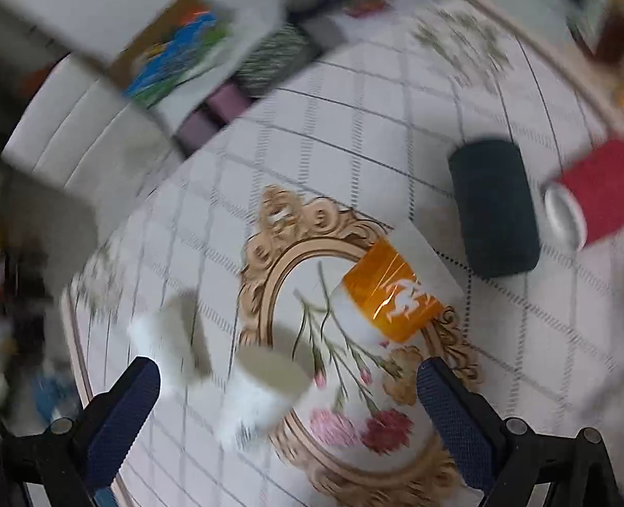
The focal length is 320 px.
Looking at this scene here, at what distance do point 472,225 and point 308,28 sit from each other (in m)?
0.851

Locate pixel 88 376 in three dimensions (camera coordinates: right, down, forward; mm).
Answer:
(-348, 191, 377)

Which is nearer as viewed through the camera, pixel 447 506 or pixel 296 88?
pixel 447 506

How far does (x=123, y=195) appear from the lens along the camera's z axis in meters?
0.859

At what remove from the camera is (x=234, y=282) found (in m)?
0.319

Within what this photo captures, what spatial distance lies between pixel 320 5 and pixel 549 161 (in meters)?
0.869

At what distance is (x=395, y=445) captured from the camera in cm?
23.7

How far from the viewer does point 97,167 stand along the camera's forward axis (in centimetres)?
86.6

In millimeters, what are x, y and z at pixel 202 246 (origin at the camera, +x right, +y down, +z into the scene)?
(-123, -8, 341)

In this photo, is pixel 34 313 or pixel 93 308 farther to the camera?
pixel 34 313

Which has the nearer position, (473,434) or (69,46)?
(473,434)

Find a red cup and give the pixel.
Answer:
[602,195]

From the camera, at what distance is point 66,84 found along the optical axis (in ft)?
1.996

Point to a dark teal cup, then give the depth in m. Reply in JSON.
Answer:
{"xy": [493, 204], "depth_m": 0.206}

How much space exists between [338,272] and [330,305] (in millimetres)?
31

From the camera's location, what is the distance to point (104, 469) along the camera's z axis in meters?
0.057

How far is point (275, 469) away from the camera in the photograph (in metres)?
0.265

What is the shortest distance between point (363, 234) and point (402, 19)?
302 millimetres

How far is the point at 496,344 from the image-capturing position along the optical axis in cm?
22.9
